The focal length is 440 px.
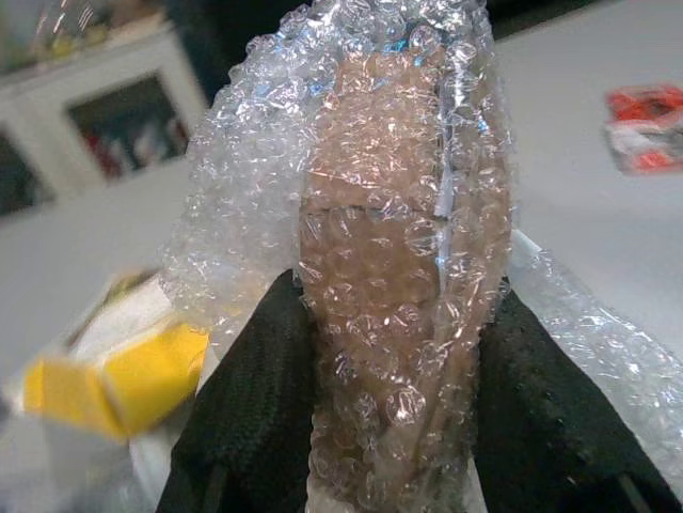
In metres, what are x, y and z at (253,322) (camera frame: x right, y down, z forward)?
(-0.016, 0.012, 0.077)

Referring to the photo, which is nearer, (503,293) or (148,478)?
(503,293)

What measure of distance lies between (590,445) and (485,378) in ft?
0.060

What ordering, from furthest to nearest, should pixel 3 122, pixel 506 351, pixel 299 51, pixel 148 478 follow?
pixel 3 122 → pixel 148 478 → pixel 299 51 → pixel 506 351

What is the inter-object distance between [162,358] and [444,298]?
0.144m

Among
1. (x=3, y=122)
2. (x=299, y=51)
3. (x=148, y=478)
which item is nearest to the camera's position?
(x=299, y=51)

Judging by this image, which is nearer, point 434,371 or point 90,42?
point 434,371

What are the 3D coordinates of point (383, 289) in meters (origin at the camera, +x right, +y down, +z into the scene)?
(0.007, 0.006, 0.079)

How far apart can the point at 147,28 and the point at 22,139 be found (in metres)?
0.357

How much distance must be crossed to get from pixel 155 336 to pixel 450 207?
0.151 metres

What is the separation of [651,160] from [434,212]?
0.298 meters

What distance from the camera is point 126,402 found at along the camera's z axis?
16.7 centimetres

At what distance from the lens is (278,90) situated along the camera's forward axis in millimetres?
103

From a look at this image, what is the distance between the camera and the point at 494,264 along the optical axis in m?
0.076

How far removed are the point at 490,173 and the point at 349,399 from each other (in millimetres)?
49

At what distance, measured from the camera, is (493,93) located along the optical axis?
0.087 metres

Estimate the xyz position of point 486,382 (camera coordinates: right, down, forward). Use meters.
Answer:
(0.023, 0.021, 0.072)

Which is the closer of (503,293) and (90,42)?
(503,293)

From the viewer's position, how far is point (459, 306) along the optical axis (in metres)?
0.074

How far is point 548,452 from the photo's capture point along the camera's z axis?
5.8 cm

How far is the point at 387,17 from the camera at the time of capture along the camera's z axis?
97 mm

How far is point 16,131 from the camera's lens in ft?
2.983

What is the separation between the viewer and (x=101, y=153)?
39.20 inches
